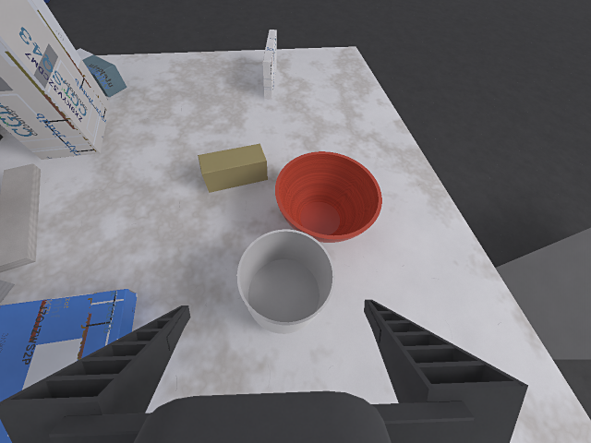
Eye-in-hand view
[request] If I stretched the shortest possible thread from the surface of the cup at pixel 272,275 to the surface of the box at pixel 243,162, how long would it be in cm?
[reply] 11 centimeters
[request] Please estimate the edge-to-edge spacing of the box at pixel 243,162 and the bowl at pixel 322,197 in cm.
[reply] 4 centimeters
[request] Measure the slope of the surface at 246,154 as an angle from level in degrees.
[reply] 0°
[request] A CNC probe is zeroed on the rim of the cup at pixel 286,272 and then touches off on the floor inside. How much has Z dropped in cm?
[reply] 6 centimeters
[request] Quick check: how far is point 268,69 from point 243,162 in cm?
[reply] 17 centimeters
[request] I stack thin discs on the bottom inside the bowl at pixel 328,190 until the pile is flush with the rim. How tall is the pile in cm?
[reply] 5 centimeters
